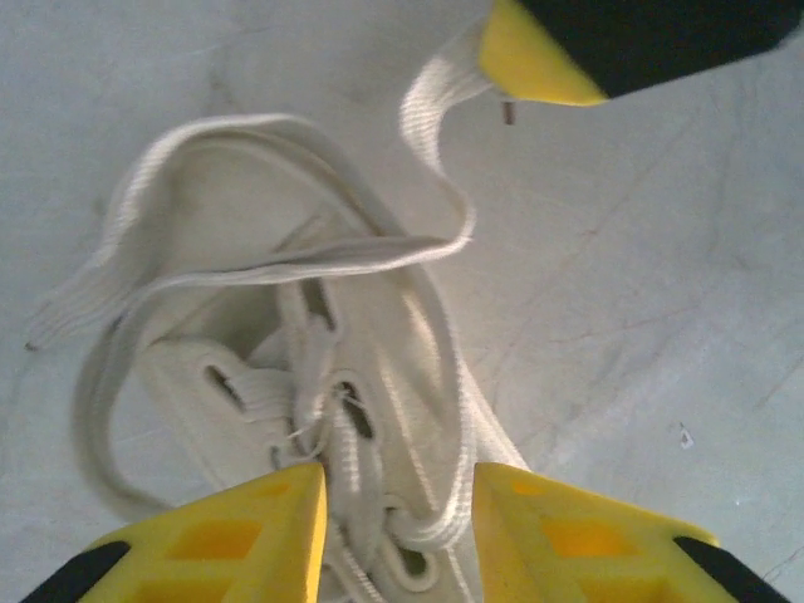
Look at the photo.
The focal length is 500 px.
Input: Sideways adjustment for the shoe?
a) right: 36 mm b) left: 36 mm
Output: b
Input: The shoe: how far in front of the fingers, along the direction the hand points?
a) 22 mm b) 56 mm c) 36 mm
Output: b
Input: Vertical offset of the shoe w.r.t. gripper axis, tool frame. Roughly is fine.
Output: up: 12 mm
